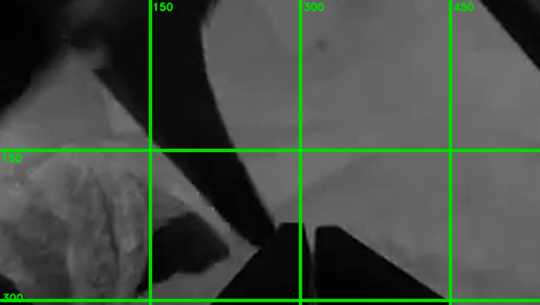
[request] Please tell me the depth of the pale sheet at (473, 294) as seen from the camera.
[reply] That's 28.8cm.
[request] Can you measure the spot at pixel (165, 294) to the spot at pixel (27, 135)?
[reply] Straight line: 28.9cm.
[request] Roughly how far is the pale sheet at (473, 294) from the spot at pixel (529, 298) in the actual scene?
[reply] They're about 2.3cm apart.
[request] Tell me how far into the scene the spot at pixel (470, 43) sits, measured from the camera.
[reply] Maybe 36.2cm.
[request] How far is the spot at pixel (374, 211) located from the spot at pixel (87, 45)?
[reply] About 22.9cm, straight-line.
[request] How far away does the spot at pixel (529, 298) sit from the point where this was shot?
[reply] Close to 27.9cm.
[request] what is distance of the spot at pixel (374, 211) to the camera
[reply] Looks like 32.8cm.
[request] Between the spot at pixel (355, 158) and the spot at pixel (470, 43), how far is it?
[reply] approx 9.7cm
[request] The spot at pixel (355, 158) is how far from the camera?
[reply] The camera is 34.8cm from the spot at pixel (355, 158).
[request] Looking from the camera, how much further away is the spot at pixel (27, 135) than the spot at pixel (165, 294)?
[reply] Just about 24.2cm.
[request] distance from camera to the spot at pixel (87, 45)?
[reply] Estimated at 12.5cm.
